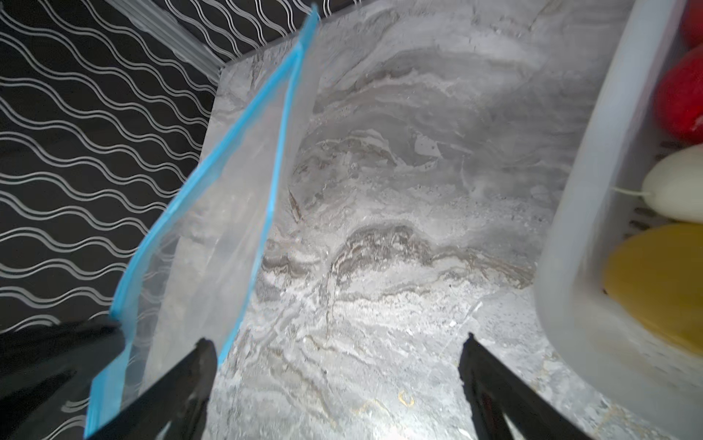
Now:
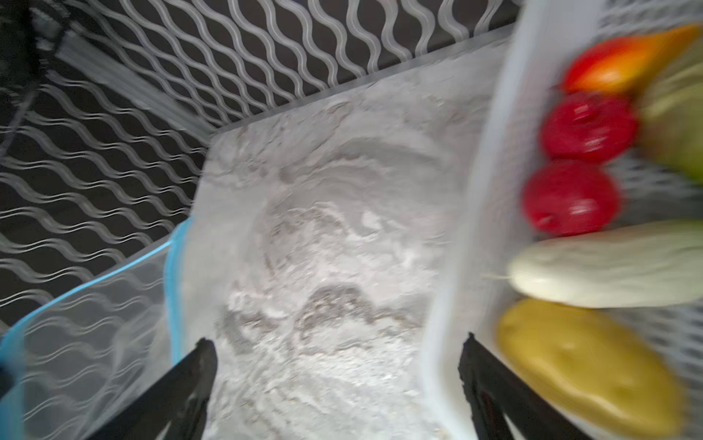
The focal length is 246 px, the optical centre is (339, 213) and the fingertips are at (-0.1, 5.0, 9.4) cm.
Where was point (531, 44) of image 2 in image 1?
out of view
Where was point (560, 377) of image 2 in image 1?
out of view
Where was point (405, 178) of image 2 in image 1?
[475, 91]
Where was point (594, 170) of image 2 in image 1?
out of view
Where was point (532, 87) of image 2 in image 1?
out of view
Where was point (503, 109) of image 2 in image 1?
out of view
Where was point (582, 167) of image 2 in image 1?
out of view
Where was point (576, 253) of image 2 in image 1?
out of view
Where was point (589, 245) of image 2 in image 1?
out of view
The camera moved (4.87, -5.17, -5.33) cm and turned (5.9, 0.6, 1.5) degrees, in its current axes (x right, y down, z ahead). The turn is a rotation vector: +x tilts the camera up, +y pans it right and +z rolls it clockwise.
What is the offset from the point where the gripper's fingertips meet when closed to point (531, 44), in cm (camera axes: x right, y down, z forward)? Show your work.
Same point in image 1: out of view, so can't triangulate
Estimated depth ≈ 19.1 cm
Right of the camera ≈ 15.1 cm
Down from the camera ≈ -12.3 cm
Offset = (right, down, depth) - fingertips = (15.1, -12.3, 19.1) - (-0.1, 5.0, 9.4) = (15.2, -17.3, 9.7) cm
Between the fingers? no
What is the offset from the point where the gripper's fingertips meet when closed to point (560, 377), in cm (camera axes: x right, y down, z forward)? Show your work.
Same point in image 1: out of view, so can't triangulate
Estimated depth ≈ 16.0 cm
Right of the camera ≈ 14.5 cm
Down from the camera ≈ 10.0 cm
Offset = (right, down, depth) - fingertips = (14.5, 10.0, 16.0) - (-0.1, 5.0, 9.4) = (14.6, 5.0, 6.6) cm
Between the fingers? no
